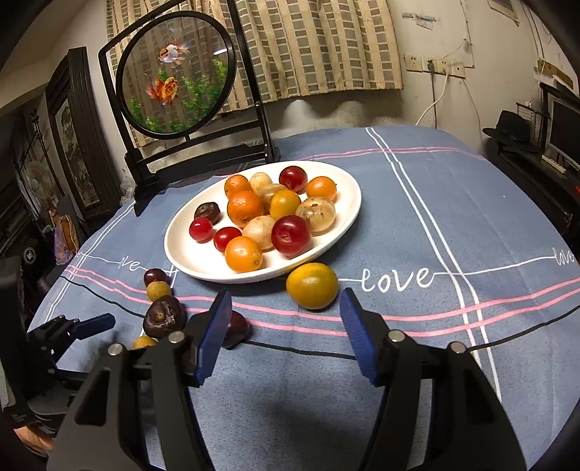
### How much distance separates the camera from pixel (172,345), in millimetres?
That's 68 millimetres.

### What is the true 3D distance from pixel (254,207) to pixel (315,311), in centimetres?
Around 14.2 centimetres, point to point.

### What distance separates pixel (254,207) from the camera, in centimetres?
Depth: 26.0 centimetres.

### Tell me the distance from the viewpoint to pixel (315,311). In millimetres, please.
It's 177 millimetres away.

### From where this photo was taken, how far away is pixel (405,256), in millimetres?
It's roughly 189 millimetres from the lens.

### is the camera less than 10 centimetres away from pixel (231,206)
no

